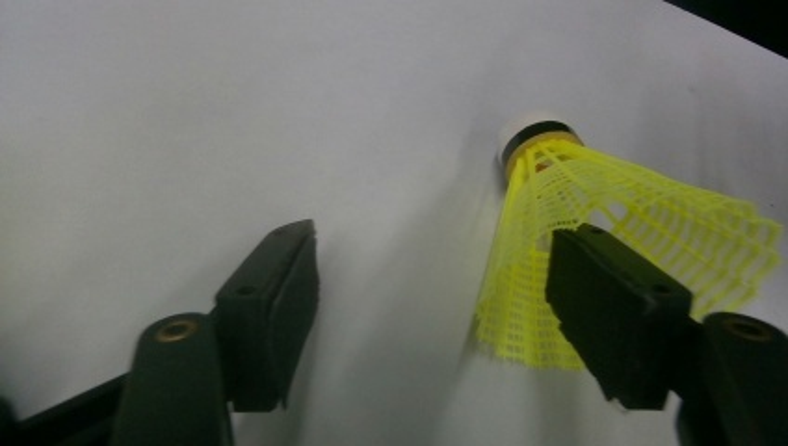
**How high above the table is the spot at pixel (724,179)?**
0.0 inches

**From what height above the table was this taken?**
4.2 inches

